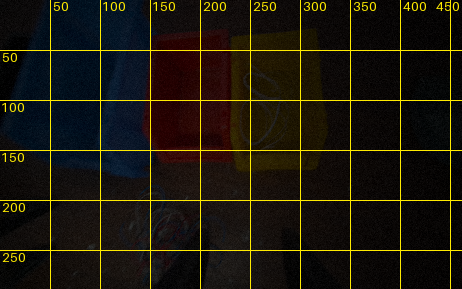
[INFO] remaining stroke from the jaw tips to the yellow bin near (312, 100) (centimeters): 18
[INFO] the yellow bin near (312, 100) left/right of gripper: right
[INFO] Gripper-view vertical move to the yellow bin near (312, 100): up
